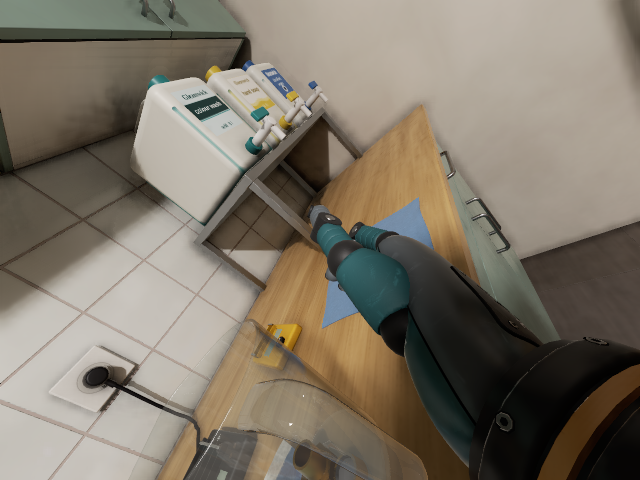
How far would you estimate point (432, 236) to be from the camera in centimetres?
32.1

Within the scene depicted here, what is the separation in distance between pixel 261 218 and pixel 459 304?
868mm

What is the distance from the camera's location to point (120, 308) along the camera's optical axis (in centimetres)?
50.8

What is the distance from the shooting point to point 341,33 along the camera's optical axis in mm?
782

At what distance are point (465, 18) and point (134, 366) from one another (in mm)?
1234

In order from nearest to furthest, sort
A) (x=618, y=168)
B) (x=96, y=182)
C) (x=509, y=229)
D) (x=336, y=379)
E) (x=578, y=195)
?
(x=336, y=379) < (x=96, y=182) < (x=618, y=168) < (x=578, y=195) < (x=509, y=229)

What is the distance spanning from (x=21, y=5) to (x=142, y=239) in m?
0.428

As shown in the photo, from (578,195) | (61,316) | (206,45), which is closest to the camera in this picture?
(61,316)

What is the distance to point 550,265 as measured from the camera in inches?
40.57

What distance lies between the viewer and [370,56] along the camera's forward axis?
2.628 ft

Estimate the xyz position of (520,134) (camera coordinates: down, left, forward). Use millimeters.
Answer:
(-375, -712, 831)

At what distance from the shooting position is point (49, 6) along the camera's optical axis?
0.383 m

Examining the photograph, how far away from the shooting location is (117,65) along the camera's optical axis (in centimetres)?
50.8

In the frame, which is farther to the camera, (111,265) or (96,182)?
(96,182)

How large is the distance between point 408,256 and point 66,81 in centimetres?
69.5

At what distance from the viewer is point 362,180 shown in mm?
748

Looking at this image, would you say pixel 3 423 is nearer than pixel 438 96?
Yes

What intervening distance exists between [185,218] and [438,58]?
946 millimetres

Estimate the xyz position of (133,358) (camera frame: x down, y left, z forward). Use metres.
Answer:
(0.247, 0.388, 0.487)

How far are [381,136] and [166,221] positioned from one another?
0.830 metres

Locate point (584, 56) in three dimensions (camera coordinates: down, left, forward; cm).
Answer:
(-53.0, -76.4, 67.6)

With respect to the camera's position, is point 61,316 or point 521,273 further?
point 521,273

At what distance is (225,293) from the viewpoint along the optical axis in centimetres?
67.7
